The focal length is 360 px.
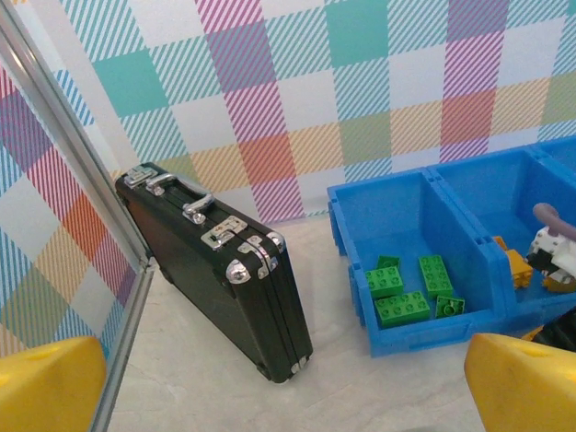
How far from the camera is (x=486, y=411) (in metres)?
0.09

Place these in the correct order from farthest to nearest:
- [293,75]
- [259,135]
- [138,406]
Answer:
[259,135] → [293,75] → [138,406]

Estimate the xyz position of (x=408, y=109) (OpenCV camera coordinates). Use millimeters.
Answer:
(202, -179, 608)

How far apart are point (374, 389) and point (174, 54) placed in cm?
52.7

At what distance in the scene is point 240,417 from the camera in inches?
16.50

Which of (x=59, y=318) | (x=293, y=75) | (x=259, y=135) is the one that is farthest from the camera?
(x=259, y=135)

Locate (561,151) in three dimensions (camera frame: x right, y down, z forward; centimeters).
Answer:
(40.5, -9.5, 53.7)

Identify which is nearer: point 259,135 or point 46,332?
point 46,332

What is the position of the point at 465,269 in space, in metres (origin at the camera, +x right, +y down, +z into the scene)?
(0.222, 0.067, 0.453)

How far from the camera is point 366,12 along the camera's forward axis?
0.52m

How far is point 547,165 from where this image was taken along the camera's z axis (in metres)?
0.50

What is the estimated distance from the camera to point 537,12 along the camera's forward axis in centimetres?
53.4

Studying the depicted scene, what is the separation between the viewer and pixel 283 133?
2.024ft

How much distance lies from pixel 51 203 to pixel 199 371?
0.32 metres

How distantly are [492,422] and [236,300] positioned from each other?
27.2 cm

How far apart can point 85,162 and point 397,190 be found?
505 mm

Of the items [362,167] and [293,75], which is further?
[362,167]

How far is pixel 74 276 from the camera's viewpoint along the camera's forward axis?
0.54 meters

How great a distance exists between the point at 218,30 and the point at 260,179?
0.831 ft

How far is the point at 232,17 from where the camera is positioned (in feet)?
1.66

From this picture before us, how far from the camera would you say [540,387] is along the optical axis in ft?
0.22

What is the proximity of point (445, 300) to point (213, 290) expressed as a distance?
0.30 metres

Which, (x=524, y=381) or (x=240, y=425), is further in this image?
(x=240, y=425)
